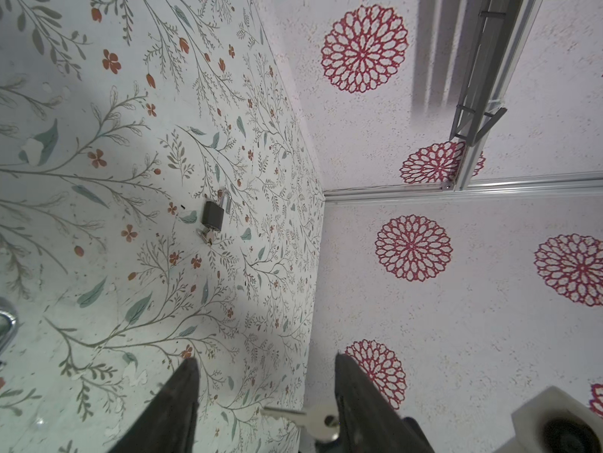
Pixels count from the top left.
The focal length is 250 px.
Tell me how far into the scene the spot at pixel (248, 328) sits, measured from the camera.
40.7 cm
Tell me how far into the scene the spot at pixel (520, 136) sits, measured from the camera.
68.3 cm
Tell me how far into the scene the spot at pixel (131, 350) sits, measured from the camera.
21.1 cm
